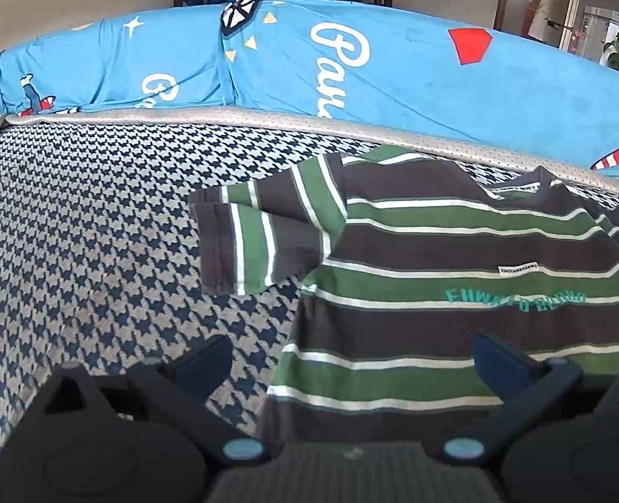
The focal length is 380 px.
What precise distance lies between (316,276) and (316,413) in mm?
108

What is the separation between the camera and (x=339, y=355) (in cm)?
24.4

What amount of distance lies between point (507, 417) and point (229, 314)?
24.1 centimetres

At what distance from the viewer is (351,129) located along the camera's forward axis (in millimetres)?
469

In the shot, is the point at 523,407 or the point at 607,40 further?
the point at 607,40

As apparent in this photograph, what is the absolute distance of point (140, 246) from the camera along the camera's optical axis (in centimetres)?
33.8

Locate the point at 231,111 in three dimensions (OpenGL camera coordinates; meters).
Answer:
(-0.114, 0.198, -0.501)

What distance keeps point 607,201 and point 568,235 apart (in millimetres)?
146

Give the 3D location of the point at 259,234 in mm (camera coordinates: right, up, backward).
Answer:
(-43, 15, -322)

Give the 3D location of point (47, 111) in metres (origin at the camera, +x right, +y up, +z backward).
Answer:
(-0.555, 0.285, -0.597)

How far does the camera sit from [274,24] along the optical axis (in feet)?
1.493

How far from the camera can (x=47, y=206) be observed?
0.387 meters

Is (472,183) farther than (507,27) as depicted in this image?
No

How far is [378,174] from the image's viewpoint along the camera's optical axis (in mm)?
364

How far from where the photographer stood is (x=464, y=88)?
430 millimetres

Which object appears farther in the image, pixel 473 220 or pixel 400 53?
pixel 400 53

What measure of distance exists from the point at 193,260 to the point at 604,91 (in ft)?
1.857

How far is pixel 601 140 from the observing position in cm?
39.6

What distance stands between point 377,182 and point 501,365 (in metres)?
0.279

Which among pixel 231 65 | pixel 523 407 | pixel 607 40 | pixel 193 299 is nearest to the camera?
pixel 523 407

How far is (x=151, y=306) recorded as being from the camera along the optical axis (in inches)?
11.26

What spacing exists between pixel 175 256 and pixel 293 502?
1.004 feet

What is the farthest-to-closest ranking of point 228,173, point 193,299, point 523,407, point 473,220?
point 228,173 → point 473,220 → point 193,299 → point 523,407
